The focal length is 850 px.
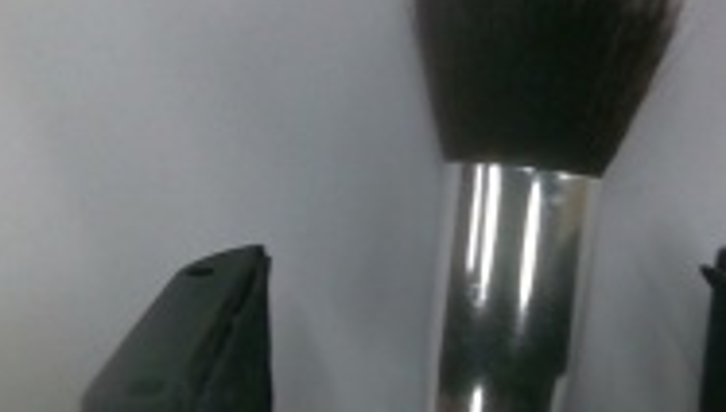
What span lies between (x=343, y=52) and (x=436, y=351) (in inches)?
1.84

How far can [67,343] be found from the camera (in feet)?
0.444

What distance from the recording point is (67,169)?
0.444 ft

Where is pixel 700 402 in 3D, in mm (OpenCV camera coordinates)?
(47, 27, 114)

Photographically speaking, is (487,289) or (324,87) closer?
(487,289)

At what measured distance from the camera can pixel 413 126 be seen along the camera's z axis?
0.125 metres

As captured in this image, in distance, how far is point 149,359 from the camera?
0.072 meters

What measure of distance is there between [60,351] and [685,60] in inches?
4.12

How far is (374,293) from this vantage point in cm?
12.6

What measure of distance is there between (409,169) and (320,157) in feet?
0.045

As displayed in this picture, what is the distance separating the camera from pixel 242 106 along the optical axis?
0.130 metres

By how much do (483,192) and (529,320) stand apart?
0.017 meters

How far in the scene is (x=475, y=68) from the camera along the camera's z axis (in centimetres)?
10.0

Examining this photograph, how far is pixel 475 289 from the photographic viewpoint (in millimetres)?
105

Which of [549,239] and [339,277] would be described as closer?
[549,239]

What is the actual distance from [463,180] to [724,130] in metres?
0.040

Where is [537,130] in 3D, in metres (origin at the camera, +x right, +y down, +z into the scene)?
(0.021, -0.009, 0.099)

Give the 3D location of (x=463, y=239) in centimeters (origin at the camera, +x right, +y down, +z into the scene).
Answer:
(1.3, 0.4, 10.6)

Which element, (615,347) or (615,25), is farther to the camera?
(615,347)

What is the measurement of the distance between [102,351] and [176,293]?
55 millimetres

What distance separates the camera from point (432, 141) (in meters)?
0.124
